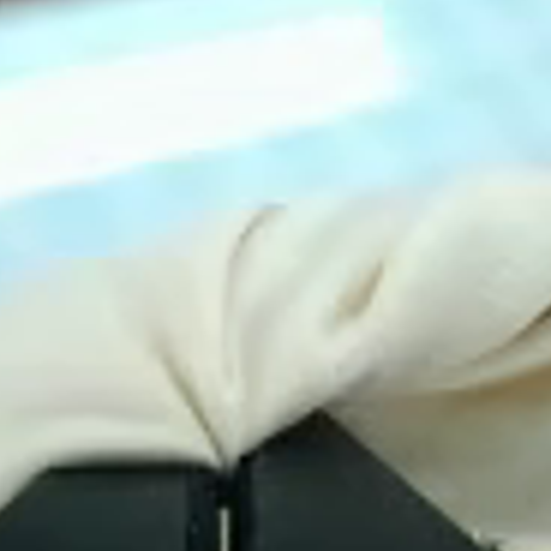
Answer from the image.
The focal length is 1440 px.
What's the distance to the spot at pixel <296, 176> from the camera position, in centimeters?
85.8 cm
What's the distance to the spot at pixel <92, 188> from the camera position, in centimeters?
81.7 cm
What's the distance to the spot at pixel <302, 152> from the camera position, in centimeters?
87.1 cm
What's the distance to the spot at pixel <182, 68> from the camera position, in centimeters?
89.5 cm
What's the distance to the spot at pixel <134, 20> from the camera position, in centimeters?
91.4 cm
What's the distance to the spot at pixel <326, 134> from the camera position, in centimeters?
88.6 cm
